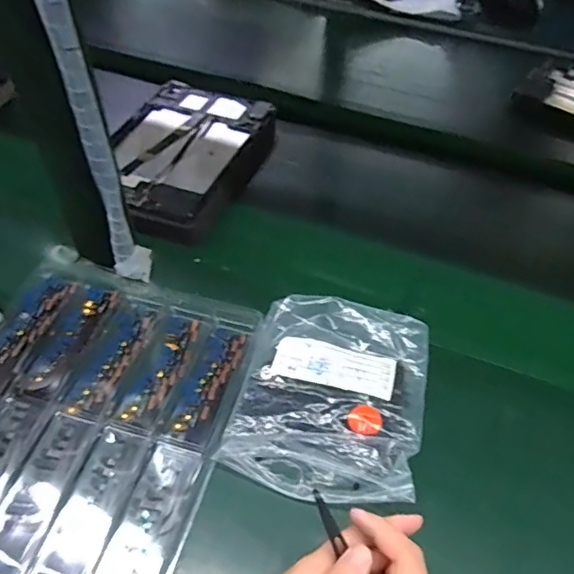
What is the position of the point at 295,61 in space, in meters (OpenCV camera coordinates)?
(0.022, -0.617, 1.598)

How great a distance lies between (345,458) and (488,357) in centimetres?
37.9

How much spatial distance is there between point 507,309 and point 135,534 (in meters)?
0.528

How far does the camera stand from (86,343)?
42.9cm

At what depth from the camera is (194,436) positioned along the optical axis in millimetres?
377

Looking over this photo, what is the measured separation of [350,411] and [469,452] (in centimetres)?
32.9

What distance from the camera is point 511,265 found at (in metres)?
1.103

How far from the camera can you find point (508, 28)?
94.9cm

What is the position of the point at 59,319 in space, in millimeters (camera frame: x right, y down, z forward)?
(-199, 33, 447)

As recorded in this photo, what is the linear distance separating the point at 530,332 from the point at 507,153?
0.477 meters

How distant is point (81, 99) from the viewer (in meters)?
0.381

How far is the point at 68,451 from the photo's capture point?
36.5 centimetres

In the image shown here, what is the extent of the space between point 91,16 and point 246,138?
2.877 feet

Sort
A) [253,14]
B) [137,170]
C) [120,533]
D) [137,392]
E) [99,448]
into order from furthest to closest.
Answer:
[253,14] → [137,170] → [137,392] → [99,448] → [120,533]

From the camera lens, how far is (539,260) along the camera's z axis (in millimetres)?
1093

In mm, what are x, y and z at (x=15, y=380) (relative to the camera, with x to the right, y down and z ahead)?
(-215, 77, 394)

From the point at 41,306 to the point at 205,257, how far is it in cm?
16.6

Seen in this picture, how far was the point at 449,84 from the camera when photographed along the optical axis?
943 millimetres

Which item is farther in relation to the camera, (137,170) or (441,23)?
(441,23)

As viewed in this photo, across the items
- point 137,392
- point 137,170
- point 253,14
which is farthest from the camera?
point 253,14

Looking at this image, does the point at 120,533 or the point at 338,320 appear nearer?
the point at 120,533

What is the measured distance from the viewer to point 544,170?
1012mm
